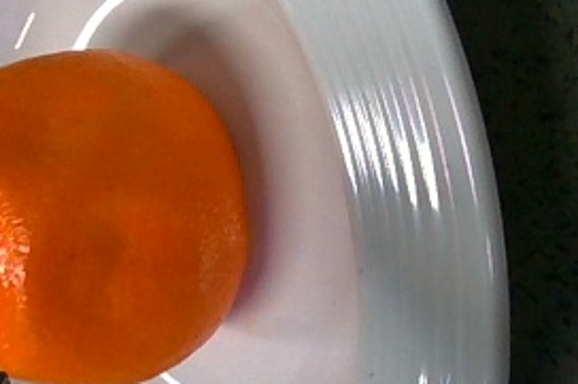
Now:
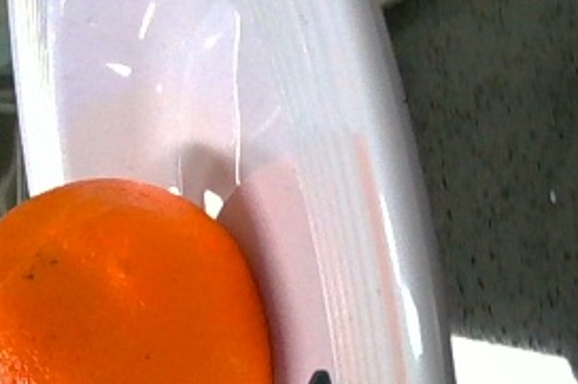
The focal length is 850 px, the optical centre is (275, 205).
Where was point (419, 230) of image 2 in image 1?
moved
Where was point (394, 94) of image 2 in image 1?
moved
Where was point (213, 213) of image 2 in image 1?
moved
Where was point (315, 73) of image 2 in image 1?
moved
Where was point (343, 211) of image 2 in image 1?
moved
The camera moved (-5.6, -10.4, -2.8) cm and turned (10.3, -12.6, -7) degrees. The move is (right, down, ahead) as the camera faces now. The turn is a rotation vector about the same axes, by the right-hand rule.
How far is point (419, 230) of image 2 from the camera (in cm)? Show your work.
In image 1: it moved, so can't triangulate
Depth ≈ 6.5 cm
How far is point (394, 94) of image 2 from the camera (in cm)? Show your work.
In image 1: it moved, so can't triangulate
Depth ≈ 6.5 cm
